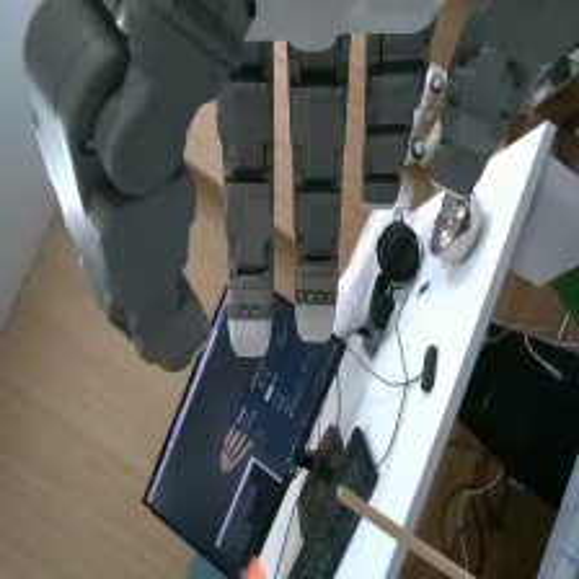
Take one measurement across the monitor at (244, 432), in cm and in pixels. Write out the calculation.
Actual size ≈ 33.0 cm
Endpoints: (179, 406), (301, 455)
Size in the image = √((301 - 179)² + (455 - 406)²) = 131 px
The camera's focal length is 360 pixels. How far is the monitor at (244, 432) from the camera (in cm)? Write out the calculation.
Depth = focal length · actual size / size in the image = 360 · 33.0 / 131 = 90.7 cm
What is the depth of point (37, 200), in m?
2.307
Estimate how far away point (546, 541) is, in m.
1.048
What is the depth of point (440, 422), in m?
0.541
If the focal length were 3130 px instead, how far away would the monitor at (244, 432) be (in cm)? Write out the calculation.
Depth = focal length · actual size / size in the image = 3130 · 33.0 / 131 = 788.5 cm
